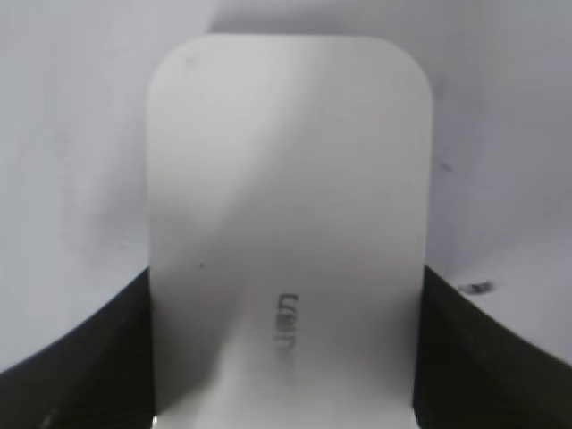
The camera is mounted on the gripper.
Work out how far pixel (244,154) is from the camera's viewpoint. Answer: 3.8 inches.
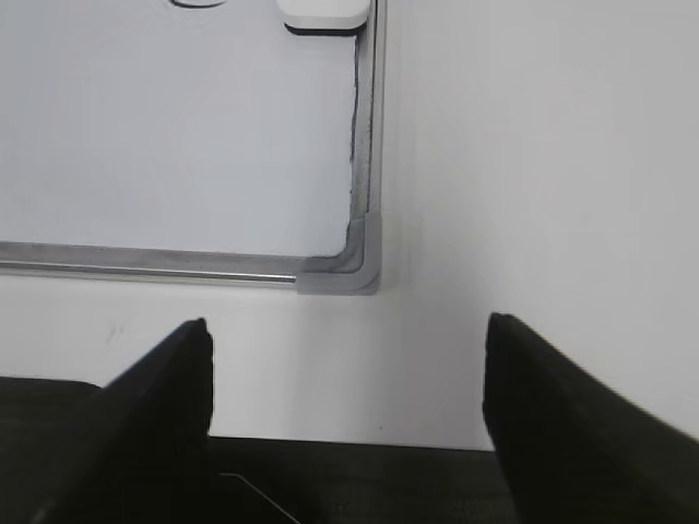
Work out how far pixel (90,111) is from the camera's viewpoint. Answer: 13.2 inches.
